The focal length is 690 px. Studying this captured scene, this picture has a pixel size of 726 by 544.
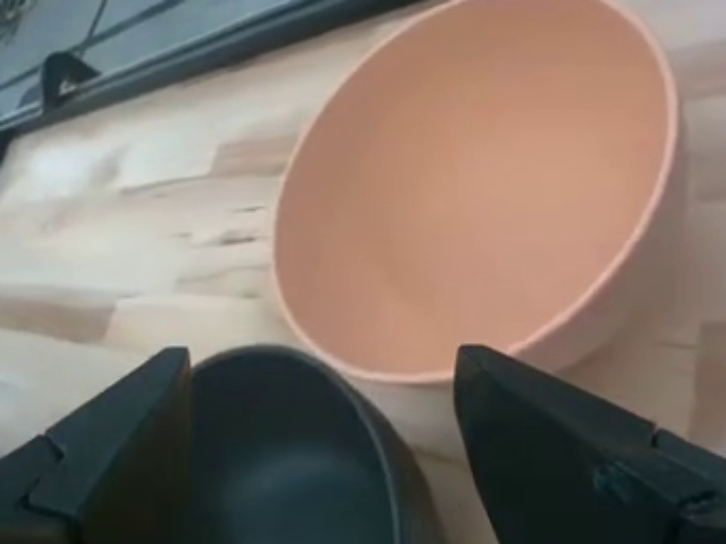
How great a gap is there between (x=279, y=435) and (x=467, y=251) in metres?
0.111

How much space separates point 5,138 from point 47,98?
0.127 m

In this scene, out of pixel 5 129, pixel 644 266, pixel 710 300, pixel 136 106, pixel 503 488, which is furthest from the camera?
pixel 5 129

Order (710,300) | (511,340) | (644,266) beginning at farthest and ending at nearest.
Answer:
1. (511,340)
2. (710,300)
3. (644,266)

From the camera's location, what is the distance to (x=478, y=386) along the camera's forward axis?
101mm

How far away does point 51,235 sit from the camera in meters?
0.586

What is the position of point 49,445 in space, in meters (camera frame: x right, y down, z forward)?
(-0.033, 0.018, 0.068)

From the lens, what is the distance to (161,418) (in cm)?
8.2

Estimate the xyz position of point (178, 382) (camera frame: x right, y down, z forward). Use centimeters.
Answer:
(-2.5, 1.5, 9.0)

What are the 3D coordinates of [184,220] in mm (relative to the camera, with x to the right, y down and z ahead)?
(-124, -36, 461)

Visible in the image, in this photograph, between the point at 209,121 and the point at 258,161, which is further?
the point at 209,121

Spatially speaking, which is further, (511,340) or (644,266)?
(511,340)

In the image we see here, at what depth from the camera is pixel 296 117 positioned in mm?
430

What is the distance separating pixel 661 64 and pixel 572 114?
78 mm

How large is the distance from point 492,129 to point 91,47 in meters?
3.088

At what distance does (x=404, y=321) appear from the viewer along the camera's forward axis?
0.284 meters

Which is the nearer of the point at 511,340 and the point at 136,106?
the point at 511,340

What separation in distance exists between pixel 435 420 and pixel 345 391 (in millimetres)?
79

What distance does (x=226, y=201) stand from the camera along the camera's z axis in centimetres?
43.9

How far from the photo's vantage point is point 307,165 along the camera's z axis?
28.9cm

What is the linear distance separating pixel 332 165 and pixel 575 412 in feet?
0.726

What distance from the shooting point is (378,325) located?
27.3 cm

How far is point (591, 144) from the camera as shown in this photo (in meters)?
0.286
